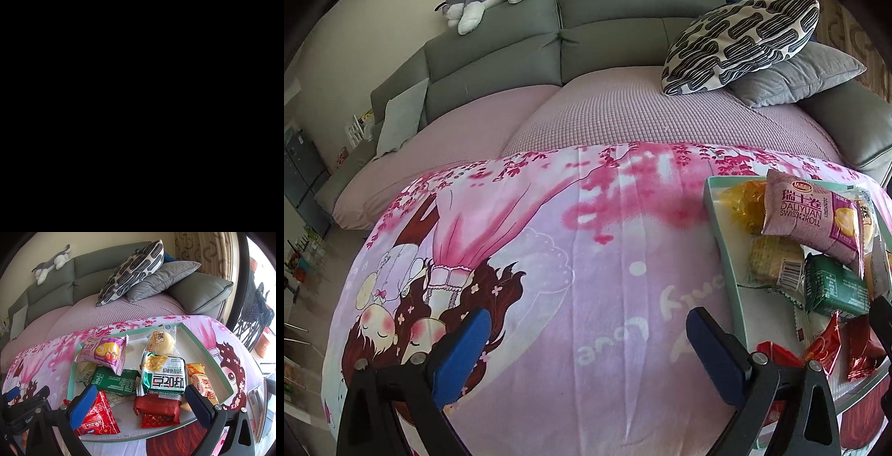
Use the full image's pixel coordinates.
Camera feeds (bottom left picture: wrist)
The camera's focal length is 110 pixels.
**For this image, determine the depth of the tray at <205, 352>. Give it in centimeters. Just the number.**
20.2

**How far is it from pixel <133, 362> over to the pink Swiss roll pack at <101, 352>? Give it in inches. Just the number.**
3.5

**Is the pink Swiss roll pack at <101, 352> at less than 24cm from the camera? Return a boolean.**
true

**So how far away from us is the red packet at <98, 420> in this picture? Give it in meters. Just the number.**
0.119

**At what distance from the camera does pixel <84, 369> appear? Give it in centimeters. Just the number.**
19.5

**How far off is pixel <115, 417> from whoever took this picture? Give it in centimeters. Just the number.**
15.0

